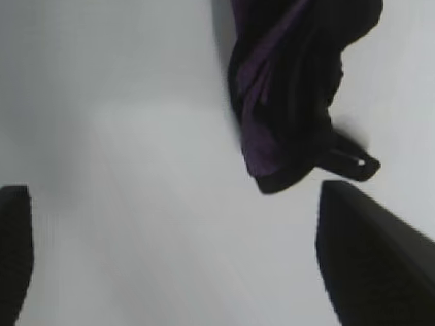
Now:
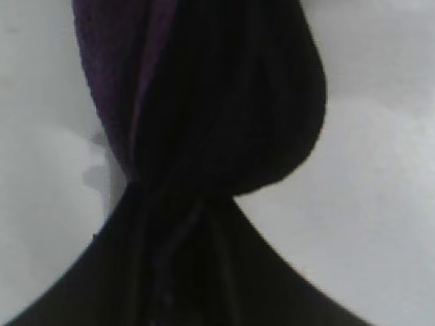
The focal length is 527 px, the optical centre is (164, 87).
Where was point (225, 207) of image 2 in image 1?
on the gripper
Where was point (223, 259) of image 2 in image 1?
on the gripper
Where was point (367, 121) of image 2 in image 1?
out of view
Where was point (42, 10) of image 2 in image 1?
out of view
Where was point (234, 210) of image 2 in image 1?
on the gripper
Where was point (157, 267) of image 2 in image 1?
on the gripper
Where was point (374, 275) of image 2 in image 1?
out of view
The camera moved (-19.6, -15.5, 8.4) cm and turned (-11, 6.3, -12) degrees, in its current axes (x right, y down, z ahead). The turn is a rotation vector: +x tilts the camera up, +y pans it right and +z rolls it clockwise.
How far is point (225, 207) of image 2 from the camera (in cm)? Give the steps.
Match in image 1: it moves with the camera, so can't triangulate
Depth ~ 10.3 cm
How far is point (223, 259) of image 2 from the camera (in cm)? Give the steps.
Match in image 1: it moves with the camera, so can't triangulate
Depth ~ 8.6 cm
